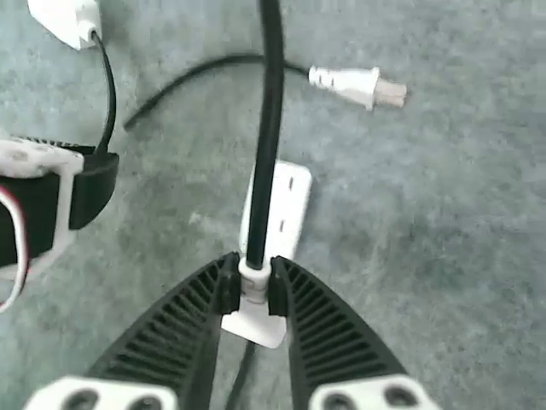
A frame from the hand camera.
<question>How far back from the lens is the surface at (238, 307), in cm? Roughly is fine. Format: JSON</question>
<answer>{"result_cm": 12}</answer>
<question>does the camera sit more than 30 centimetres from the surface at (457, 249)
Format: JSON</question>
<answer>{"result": false}</answer>
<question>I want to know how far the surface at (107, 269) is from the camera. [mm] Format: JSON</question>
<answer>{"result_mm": 220}</answer>
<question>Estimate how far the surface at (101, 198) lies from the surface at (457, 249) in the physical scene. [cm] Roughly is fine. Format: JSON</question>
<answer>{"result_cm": 18}</answer>
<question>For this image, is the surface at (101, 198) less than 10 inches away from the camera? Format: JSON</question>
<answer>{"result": true}</answer>
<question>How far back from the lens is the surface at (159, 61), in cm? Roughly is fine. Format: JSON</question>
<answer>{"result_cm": 24}</answer>
